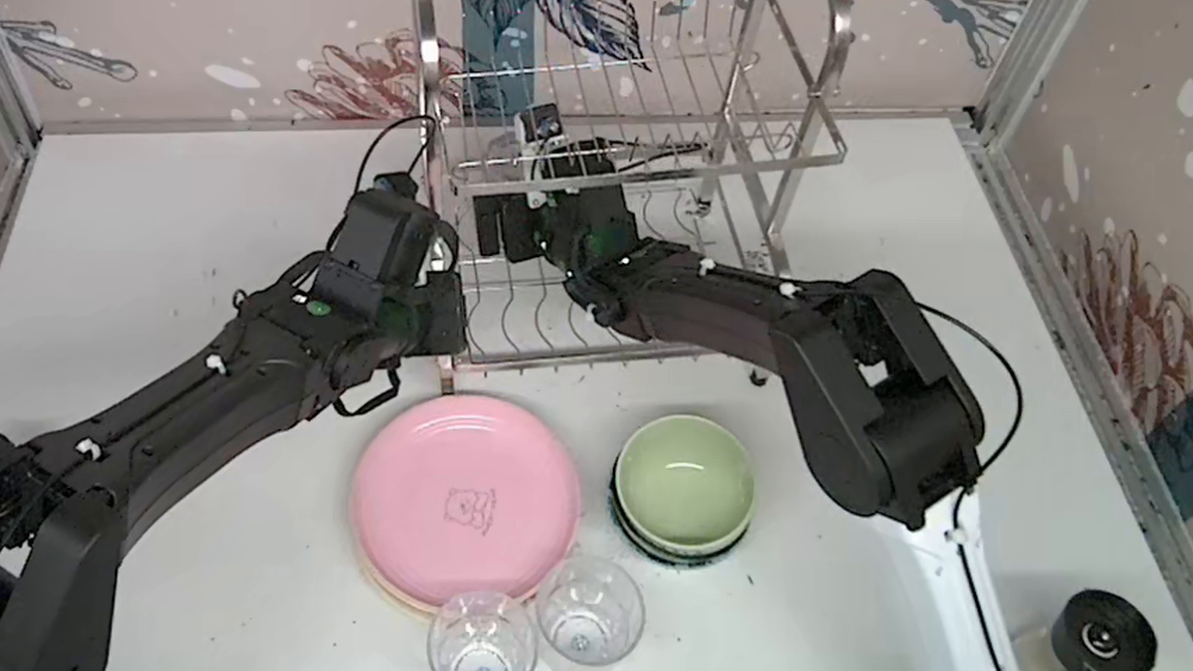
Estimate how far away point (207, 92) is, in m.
1.25
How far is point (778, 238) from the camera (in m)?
0.93
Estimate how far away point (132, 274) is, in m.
1.10
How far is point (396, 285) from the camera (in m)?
0.71
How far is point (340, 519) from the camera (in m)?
0.92
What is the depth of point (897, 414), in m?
0.61
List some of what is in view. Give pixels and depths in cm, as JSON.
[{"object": "pink plate", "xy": [459, 494], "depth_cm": 90.8}, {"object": "green leaf patterned bowl", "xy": [677, 524], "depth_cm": 87.6}]
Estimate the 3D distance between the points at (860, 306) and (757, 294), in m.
0.07
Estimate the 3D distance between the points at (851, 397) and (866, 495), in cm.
5.7
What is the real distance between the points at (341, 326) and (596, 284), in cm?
25.8
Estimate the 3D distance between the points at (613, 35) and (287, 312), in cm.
68.2
